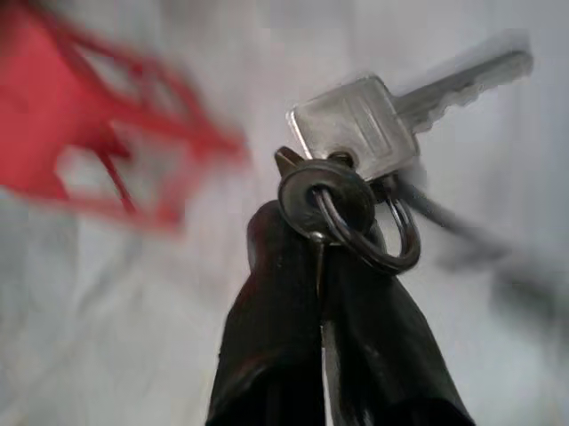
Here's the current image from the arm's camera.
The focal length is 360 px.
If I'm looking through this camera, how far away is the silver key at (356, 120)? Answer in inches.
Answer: Around 3.7 inches.
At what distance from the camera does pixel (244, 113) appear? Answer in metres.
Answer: Depth: 0.908 metres.
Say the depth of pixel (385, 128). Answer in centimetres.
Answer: It's 9.0 centimetres away.
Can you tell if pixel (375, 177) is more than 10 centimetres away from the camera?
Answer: no
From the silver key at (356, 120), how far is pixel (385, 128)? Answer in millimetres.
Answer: approx 8 millimetres
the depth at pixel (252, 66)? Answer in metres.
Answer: The depth is 0.911 metres.
